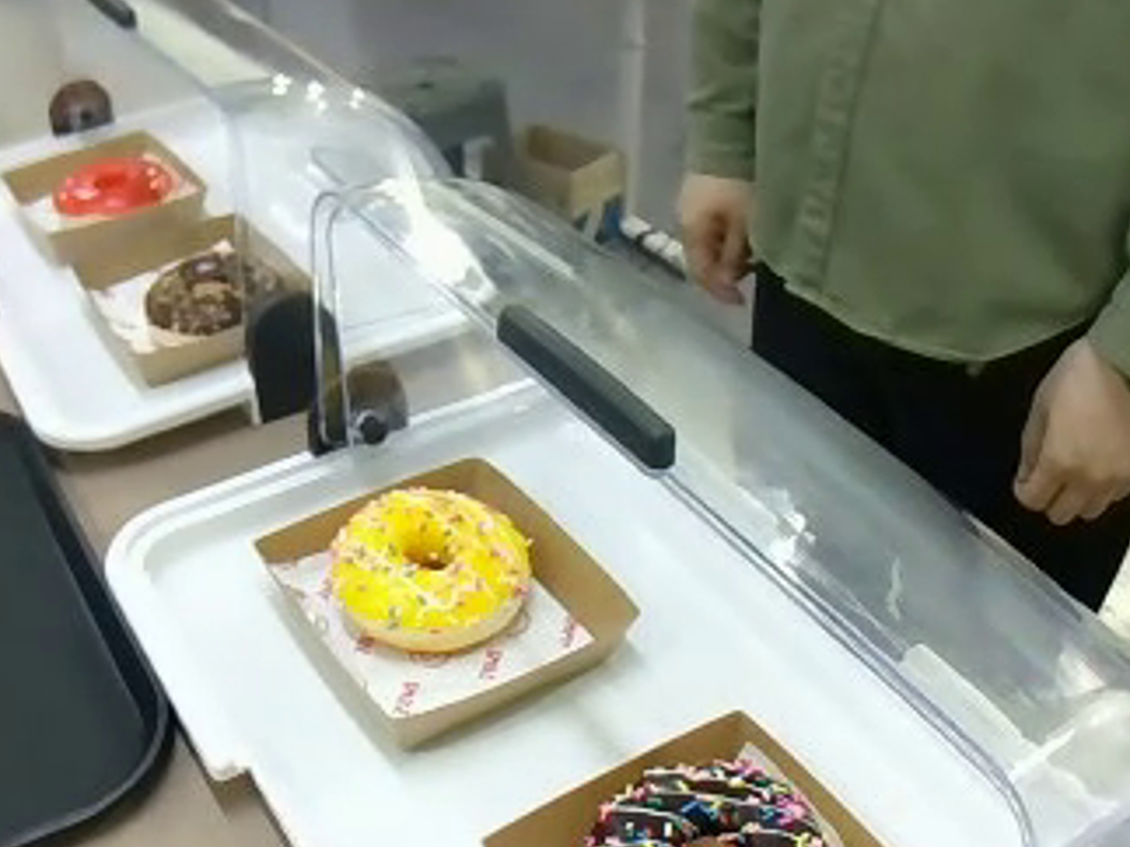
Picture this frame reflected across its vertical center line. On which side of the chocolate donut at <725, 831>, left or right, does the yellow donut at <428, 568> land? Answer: right
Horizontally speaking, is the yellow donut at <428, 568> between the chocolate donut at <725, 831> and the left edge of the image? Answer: yes
